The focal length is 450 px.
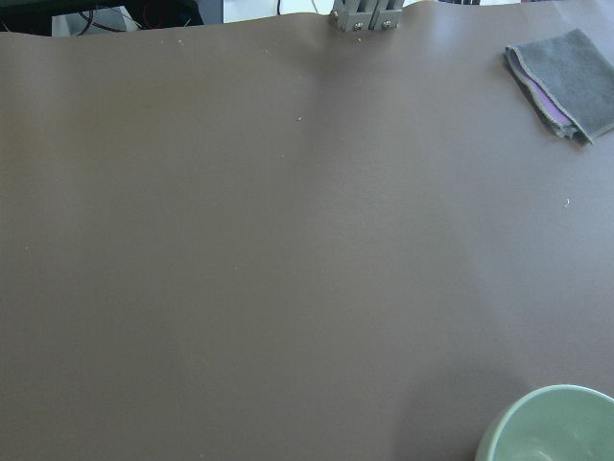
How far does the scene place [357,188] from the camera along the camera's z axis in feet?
1.284

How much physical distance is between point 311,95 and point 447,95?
14.3cm

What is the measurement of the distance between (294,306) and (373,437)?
0.349ft

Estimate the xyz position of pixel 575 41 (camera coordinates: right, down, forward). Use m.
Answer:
(0.315, -0.225, 0.522)

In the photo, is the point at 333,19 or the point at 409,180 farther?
the point at 333,19

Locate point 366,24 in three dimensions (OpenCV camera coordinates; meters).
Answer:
(0.062, -0.220, 0.470)

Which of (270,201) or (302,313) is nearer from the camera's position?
(302,313)

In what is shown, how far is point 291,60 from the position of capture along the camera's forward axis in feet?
1.448

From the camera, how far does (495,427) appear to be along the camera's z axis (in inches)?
10.97

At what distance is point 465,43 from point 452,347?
1.113 ft

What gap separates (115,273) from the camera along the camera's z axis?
0.326m

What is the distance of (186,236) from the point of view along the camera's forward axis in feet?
1.139

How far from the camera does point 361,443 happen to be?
12.03 inches

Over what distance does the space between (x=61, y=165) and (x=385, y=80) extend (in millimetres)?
307

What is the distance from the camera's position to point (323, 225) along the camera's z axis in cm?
37.1

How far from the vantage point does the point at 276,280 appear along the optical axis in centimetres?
34.4

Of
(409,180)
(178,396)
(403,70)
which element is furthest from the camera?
(403,70)

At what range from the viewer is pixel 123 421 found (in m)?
0.288

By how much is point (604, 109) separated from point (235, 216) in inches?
16.45

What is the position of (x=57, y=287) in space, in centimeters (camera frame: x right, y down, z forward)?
(-17.7, 3.9, 31.6)

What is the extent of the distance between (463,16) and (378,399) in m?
0.435

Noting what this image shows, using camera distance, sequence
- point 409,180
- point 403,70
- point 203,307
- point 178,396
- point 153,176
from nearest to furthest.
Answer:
1. point 178,396
2. point 203,307
3. point 153,176
4. point 409,180
5. point 403,70

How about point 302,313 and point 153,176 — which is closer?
point 302,313
